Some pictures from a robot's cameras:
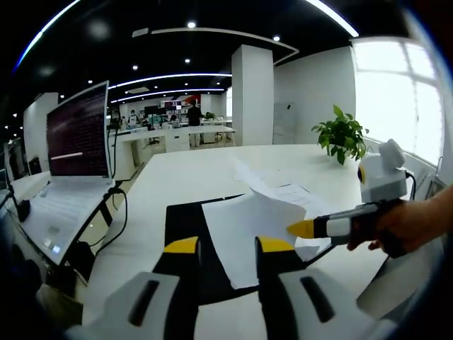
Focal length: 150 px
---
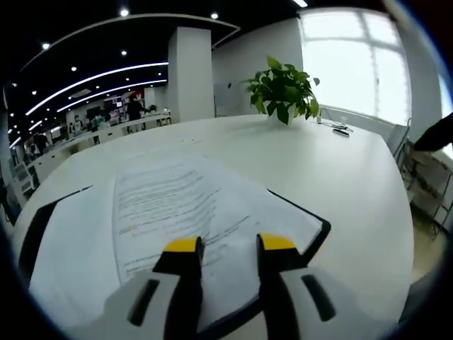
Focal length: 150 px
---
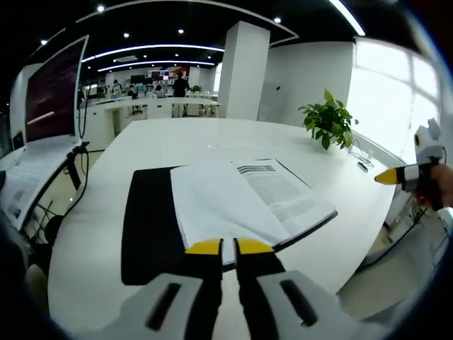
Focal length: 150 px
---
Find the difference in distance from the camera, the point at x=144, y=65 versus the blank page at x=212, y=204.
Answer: 444.7 cm.
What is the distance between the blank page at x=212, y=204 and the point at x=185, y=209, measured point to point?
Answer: 5.5 cm.
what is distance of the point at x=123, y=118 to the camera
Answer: 257.3 cm.
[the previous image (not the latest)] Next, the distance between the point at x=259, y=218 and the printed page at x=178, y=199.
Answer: 9.8 cm.
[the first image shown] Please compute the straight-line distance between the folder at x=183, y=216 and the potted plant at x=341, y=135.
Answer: 94.2 cm.
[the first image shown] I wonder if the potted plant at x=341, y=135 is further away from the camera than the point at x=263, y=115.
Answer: No.
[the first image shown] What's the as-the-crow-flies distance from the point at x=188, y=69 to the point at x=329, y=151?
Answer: 509.3 cm.
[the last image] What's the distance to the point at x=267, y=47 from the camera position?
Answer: 223.1 cm.
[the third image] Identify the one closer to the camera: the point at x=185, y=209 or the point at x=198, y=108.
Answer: The point at x=185, y=209.
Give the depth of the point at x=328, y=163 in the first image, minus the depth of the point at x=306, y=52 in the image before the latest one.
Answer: -76.3 cm.
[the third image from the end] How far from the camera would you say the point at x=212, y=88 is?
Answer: 577.8 cm.
